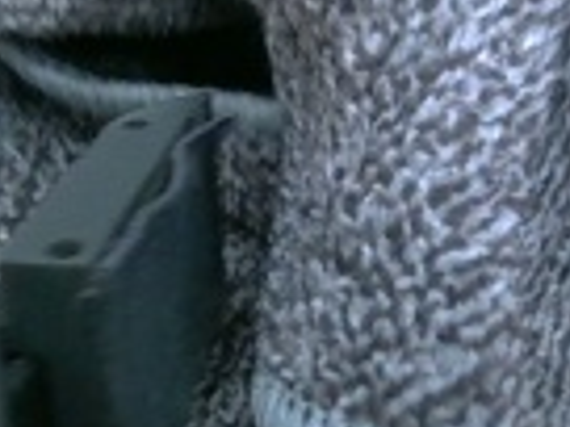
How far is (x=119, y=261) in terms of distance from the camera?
0.067m

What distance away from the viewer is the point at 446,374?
0.252 feet

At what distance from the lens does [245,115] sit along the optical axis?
94mm

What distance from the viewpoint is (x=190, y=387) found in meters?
0.083

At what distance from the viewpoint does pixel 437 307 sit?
3.06 inches

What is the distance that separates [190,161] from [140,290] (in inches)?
0.67

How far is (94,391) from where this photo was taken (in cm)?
6.7

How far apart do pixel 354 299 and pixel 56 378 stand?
25mm

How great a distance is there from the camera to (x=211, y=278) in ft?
0.294

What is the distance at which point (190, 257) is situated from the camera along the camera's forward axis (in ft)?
0.272

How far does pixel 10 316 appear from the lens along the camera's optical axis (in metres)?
0.067

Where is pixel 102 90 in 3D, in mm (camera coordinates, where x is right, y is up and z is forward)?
(-20, 14, 105)

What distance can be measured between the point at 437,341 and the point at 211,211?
0.026m

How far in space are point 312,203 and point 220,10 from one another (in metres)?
0.037

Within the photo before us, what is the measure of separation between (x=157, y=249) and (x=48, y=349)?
0.012 meters

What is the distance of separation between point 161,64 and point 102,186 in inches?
1.39

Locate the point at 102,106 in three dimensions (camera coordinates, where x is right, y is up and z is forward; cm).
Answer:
(-2.0, 1.2, 10.5)

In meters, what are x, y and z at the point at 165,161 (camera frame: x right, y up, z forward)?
(-0.010, 0.005, 0.082)
